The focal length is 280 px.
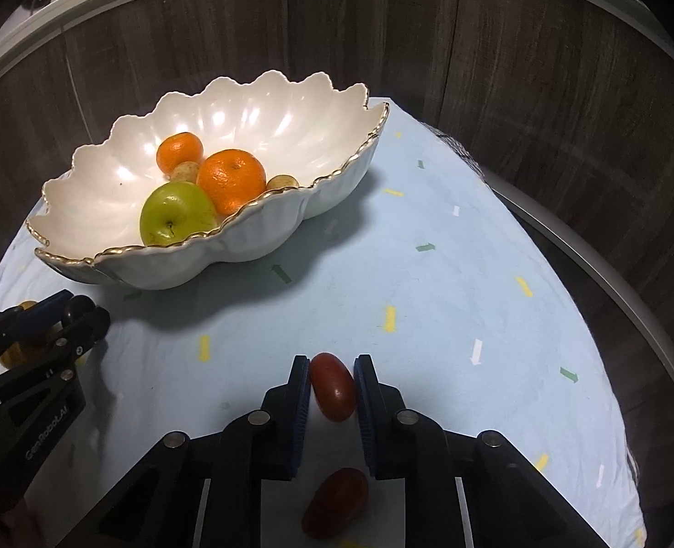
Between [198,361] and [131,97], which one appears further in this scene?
[131,97]

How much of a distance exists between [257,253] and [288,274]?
3.5 cm

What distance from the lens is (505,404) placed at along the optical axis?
0.358ft

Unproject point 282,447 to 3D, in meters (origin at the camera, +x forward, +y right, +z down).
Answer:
(0.066, -0.015, 0.048)

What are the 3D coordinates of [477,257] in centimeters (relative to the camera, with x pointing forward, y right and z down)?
(16.8, 9.1, -1.1)

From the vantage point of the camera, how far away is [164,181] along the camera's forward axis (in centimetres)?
21.7

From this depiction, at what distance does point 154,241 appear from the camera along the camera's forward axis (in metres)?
0.127

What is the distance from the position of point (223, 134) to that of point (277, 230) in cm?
21.7

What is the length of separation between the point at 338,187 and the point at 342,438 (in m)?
0.115

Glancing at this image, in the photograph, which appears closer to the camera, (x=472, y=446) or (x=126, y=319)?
(x=472, y=446)

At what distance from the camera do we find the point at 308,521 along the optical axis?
74mm

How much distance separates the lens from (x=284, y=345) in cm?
13.2

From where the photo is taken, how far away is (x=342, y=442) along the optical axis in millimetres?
103

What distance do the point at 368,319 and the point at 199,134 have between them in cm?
26.7

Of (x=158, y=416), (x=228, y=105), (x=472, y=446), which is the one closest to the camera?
(x=472, y=446)

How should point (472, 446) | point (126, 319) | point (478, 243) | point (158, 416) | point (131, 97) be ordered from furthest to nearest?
point (131, 97)
point (478, 243)
point (126, 319)
point (158, 416)
point (472, 446)

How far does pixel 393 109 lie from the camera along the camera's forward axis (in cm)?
32.3

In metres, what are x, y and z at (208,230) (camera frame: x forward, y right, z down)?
(0.141, -0.070, -0.025)

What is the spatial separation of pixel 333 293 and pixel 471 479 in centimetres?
11.3

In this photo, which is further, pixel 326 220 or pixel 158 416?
pixel 326 220

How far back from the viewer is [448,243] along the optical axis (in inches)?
6.91

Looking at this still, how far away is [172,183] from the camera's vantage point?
13.3 centimetres

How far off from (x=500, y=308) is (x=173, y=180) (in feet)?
0.810
